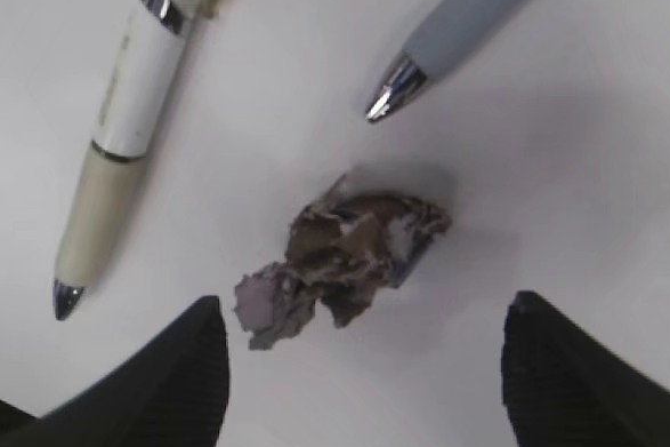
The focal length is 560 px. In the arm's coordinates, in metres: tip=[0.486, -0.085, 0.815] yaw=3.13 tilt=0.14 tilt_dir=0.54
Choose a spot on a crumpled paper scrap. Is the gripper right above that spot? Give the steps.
Crumpled paper scrap: at (344, 254)
Spot straight below the gripper: (363, 300)
Error right in the image ≈ -0.004 m
Error up in the image ≈ 0.010 m
Image right, in the arm's axes = (cos(yaw), sin(yaw)) = (cos(3.13), sin(3.13)) = (-1.000, 0.012)
Image up, in the arm's axes = (-sin(yaw), cos(yaw)) = (-0.012, -1.000)
Move = error right × image right + error up × image up = -0.004 × (-1.000, 0.012) + 0.010 × (-0.012, -1.000) = (0.004, -0.010) m
Goal = tip + move = (0.486, -0.085) + (0.004, -0.010) = (0.490, -0.095) m
Distance to move = √(0.004² + (-0.010)²) = 0.011 m
Lined up (within 0.02 m)? 0.011 < 0.02, so yes
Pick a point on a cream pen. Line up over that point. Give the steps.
Cream pen: at (131, 111)
Spot straight below the gripper: (363, 300)
Error right in the image ≈ -0.051 m
Error up in the image ≈ 0.037 m
Image right, in the arm's axes = (cos(yaw), sin(yaw)) = (cos(3.13), sin(3.13)) = (-1.000, 0.012)
Image up, in the arm's axes = (-sin(yaw), cos(yaw)) = (-0.012, -1.000)
Move = error right × image right + error up × image up = -0.051 × (-1.000, 0.012) + 0.037 × (-0.012, -1.000) = (0.051, -0.038) m
Goal = tip + move = (0.486, -0.085) + (0.051, -0.038) = (0.537, -0.123) m
Distance to move = √(0.051² + (-0.038)²) = 0.064 m
Lined up before the move (within 0.02 m)? 0.064 ≥ 0.02, so no
